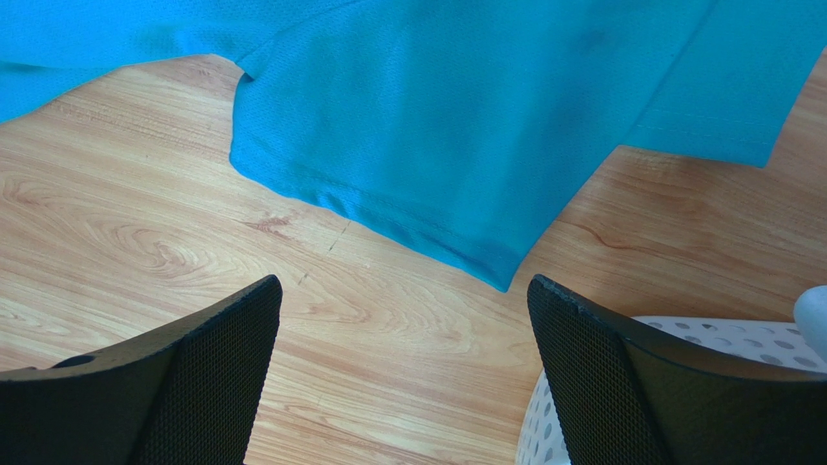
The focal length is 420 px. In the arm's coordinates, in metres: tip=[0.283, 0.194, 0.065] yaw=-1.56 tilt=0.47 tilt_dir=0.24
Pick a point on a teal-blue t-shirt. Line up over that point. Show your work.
Teal-blue t-shirt: pixel (435, 113)
Going straight down, the gripper lands at: (420, 224)
Error right in the picture ≈ 0.007 m
Error up in the picture ≈ 0.050 m
Picture right, in the arm's axes = (cos(yaw), sin(yaw)) = (cos(-1.56), sin(-1.56)) = (0.011, -1.000)
Picture up, in the arm's axes = (-sin(yaw), cos(yaw)) = (1.000, 0.011)
Move = error right * picture right + error up * picture up = 0.007 * (0.011, -1.000) + 0.050 * (1.000, 0.011) = (0.050, -0.006) m
New position = tip + move = (0.283, 0.194) + (0.050, -0.006) = (0.333, 0.188) m
Distance to move = sqrt(0.050^2 + (-0.006)^2) = 0.050 m
Lined up to begin with (within 0.02 m)? 0.050 >= 0.02, so no
